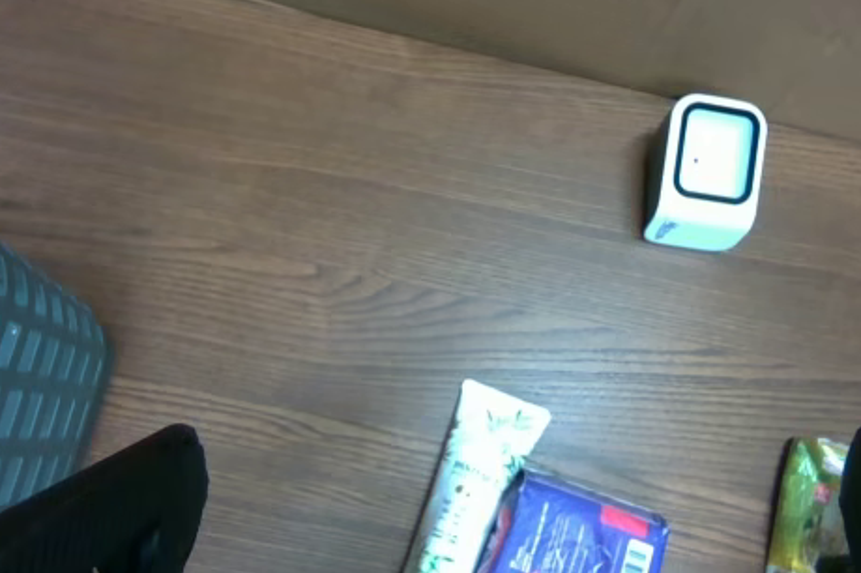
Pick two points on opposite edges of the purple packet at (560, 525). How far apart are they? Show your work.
Physical size ≈ 12.8 cm
Endpoints: (496, 525), (667, 525)
Size in the image = 667 − 496 = 171 px
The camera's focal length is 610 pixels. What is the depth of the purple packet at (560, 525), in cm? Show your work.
Depth = focal length × physical size / size in the image = 610 × 12.8 / 171 = 45.7 cm
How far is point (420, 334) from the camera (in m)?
0.53
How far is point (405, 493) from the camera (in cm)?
48.4
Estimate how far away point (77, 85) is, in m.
0.56
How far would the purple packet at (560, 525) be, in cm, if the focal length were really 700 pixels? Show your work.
Depth = focal length × physical size / size in the image = 700 × 12.8 / 171 = 52.4 cm
